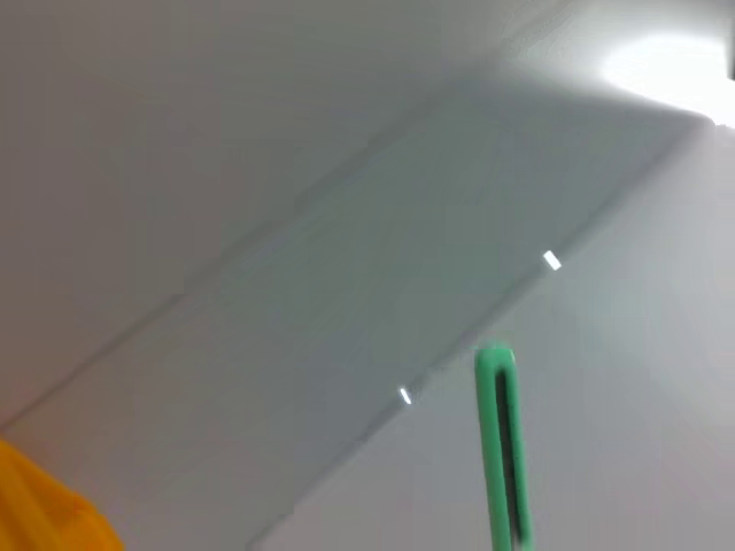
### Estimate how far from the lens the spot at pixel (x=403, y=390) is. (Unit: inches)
I'd estimate 33.5 in.

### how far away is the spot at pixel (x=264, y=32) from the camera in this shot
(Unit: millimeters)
It's roughly 432 mm from the lens.

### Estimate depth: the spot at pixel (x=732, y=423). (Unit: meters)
Depth: 0.808 m.

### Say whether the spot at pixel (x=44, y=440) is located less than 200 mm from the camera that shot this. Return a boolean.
false

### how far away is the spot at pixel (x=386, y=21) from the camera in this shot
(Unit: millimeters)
Estimated at 495 mm.

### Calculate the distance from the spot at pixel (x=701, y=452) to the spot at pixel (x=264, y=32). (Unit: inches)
26.2 in

